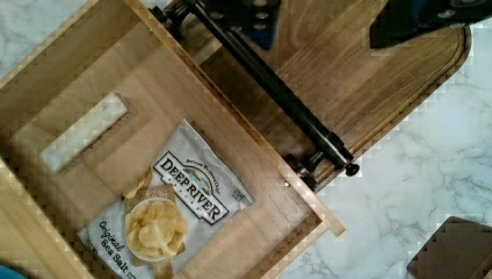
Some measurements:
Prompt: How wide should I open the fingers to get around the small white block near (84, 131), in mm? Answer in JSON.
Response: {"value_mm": 29}

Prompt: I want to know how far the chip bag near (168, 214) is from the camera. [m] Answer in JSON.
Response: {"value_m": 0.404}

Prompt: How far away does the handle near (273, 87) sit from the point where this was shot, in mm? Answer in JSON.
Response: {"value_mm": 386}

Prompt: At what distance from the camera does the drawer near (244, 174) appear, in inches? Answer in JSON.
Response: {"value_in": 17.2}

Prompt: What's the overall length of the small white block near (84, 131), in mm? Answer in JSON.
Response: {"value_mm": 113}

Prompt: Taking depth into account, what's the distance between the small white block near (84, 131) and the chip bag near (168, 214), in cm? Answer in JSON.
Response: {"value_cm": 14.2}

